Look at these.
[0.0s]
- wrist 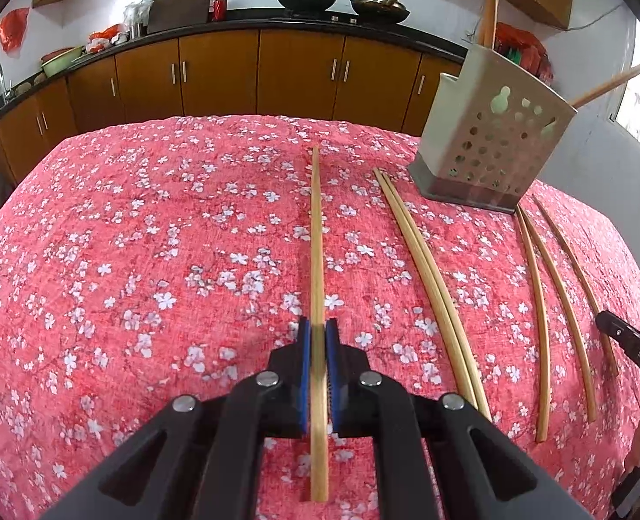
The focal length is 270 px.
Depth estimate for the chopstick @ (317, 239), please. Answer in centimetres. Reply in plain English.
The picture puts the chopstick @ (317, 239) at a depth of 16.3 centimeters.
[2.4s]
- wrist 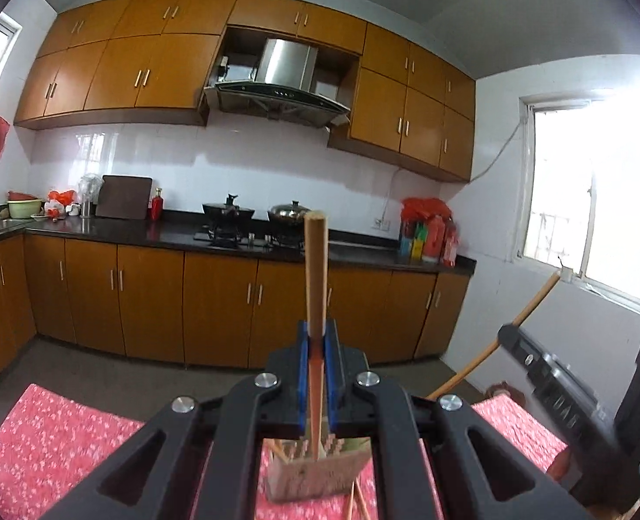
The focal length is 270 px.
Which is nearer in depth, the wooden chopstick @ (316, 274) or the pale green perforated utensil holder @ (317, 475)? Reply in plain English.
Looking at the wooden chopstick @ (316, 274) and the pale green perforated utensil holder @ (317, 475), what sits nearer the lens is the wooden chopstick.
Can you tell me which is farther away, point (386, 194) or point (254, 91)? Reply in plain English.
Of point (386, 194) and point (254, 91), the more remote from the camera is point (386, 194).
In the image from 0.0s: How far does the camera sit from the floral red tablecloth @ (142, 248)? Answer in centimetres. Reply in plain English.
Looking through the camera, the floral red tablecloth @ (142, 248) is about 14.5 centimeters away.
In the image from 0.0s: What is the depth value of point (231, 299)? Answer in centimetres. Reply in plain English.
Relative to the camera, point (231, 299) sits at a depth of 13.4 centimeters.
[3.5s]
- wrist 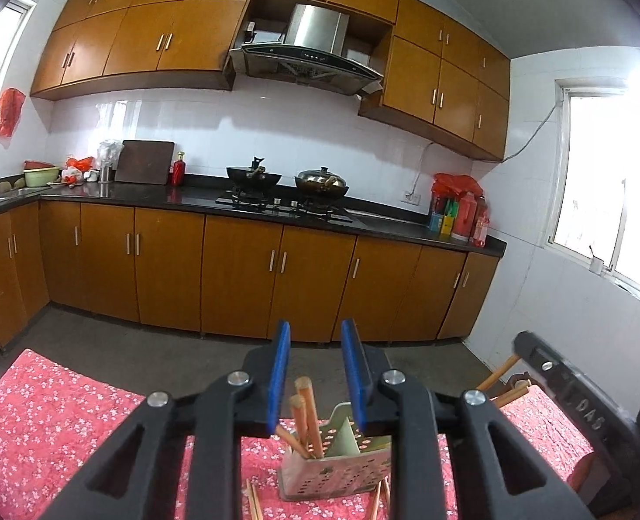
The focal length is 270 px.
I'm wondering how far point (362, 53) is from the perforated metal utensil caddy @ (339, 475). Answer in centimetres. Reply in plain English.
The estimated distance from point (362, 53) to the perforated metal utensil caddy @ (339, 475) is 217.8 centimeters.
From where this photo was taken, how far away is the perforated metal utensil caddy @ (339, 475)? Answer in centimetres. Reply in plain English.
The distance between the lens and the perforated metal utensil caddy @ (339, 475) is 21.0 centimeters.
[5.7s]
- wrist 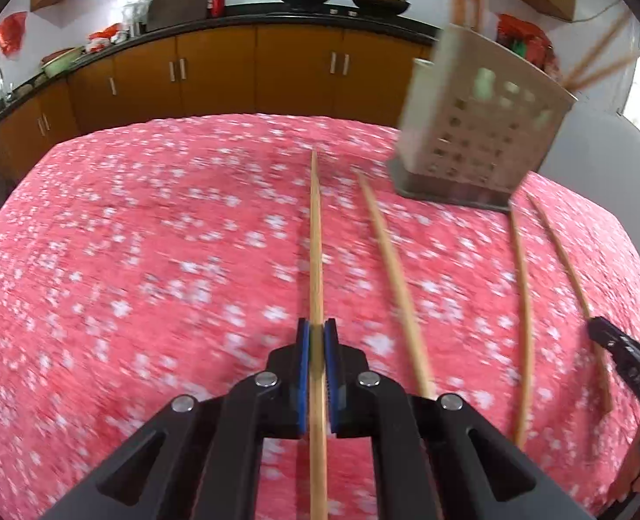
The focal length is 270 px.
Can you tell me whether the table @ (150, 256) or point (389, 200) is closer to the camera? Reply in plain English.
In this photo, of the table @ (150, 256) and point (389, 200), the one closer to the camera is the table @ (150, 256).
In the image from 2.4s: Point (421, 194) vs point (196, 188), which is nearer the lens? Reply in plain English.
Checking point (421, 194) against point (196, 188), the one with less depth is point (196, 188).
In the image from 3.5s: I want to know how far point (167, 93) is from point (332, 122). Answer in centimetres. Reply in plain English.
As the crow flies, point (167, 93) to point (332, 122) is 118.3 centimeters.
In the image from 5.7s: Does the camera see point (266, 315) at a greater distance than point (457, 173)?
no
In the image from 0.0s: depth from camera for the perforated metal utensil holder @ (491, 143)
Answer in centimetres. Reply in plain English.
The camera sees the perforated metal utensil holder @ (491, 143) at a depth of 17.3 centimeters.
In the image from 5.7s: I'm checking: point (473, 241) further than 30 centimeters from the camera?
no
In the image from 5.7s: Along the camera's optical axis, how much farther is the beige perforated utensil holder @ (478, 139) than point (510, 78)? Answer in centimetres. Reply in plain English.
Seen from the camera, the beige perforated utensil holder @ (478, 139) lies further off than point (510, 78) by about 4.8 centimeters.
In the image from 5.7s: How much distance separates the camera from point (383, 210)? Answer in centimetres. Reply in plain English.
The distance between the camera and point (383, 210) comes out to 19.3 centimeters.
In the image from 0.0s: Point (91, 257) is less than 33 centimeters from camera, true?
yes
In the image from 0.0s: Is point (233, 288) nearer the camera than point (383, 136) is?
yes
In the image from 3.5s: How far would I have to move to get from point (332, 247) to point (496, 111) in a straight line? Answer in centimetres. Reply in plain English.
Point (332, 247) and point (496, 111) sit about 166.4 centimeters from each other.
